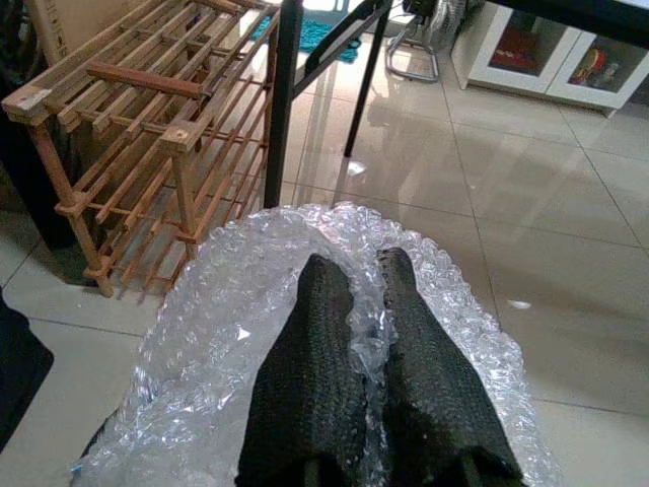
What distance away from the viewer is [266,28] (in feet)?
2.621

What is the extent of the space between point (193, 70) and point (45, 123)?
22.9cm

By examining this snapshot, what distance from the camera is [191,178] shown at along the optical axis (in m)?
0.591

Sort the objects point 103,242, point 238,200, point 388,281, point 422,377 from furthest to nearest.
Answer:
point 238,200 > point 103,242 > point 388,281 > point 422,377

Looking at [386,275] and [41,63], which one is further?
[41,63]

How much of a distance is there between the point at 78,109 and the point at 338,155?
0.874 metres

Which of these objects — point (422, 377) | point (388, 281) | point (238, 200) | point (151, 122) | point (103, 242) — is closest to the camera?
point (422, 377)

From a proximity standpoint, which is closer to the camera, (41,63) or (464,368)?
(464,368)

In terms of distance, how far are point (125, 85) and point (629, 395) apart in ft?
3.764

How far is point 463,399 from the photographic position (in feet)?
0.194

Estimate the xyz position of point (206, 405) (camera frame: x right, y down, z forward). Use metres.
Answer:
(-0.031, 0.043, 0.107)

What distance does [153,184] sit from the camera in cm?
71.2

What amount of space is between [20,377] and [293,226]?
2.570ft

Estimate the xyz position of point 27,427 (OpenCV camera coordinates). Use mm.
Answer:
(-506, 321, 702)

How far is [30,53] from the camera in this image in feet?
1.850

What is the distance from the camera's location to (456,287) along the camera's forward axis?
134 mm

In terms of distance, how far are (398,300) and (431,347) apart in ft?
0.039

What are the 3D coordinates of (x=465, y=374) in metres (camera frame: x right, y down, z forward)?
(0.022, 0.021, 0.063)

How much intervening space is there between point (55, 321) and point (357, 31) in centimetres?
78.9

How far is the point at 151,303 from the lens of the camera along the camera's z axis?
0.868 m

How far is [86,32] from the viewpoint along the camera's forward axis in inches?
27.50

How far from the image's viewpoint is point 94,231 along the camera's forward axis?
2.462 feet
